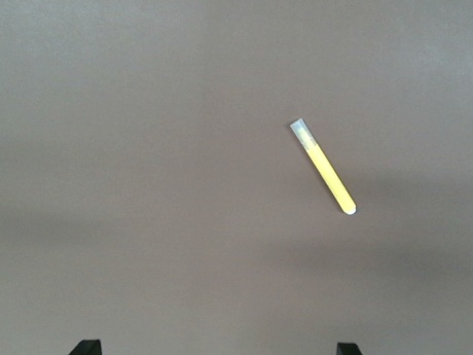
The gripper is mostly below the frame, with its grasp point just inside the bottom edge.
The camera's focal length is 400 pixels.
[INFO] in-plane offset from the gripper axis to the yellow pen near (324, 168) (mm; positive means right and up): 102, 70
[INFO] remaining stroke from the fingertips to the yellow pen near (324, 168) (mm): 316
